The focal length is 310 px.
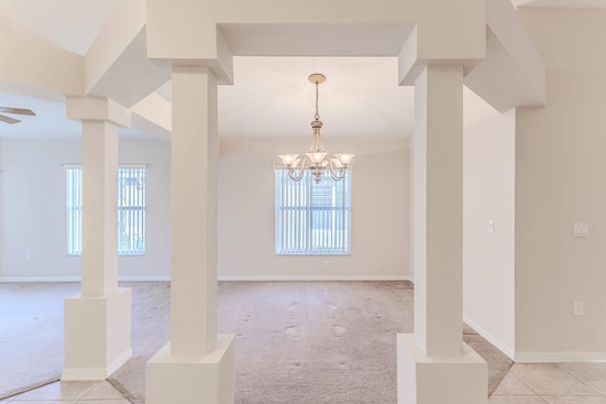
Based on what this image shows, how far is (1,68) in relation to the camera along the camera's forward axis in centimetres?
236

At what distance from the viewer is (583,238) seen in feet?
8.88

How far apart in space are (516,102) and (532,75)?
341 millimetres

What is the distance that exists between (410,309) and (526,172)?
2366 mm

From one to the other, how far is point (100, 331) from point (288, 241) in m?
3.69

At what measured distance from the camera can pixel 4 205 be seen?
6187 millimetres

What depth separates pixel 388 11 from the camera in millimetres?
1551

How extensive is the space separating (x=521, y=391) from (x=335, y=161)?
2796 millimetres

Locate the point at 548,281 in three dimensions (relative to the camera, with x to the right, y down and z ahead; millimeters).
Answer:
(2217, 717, 2716)

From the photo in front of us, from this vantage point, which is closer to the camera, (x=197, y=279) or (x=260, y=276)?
(x=197, y=279)

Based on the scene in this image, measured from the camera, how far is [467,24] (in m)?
1.54

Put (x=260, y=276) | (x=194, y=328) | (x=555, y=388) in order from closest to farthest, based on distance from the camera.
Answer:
(x=194, y=328), (x=555, y=388), (x=260, y=276)

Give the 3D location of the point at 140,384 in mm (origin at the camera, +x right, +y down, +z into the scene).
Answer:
(-1271, 1433, 2474)

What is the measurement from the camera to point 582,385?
229cm

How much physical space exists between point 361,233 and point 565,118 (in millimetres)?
3758

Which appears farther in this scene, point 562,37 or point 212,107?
point 562,37

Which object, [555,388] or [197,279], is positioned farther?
[555,388]

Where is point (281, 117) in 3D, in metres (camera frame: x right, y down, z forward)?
(-0.34, -1.32, 4.99)

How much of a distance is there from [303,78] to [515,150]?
7.69 ft

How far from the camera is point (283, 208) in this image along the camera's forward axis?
603 centimetres

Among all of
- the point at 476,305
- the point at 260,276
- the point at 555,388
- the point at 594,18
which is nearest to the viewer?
the point at 555,388

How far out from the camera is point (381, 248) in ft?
19.7

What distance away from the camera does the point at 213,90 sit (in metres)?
1.73
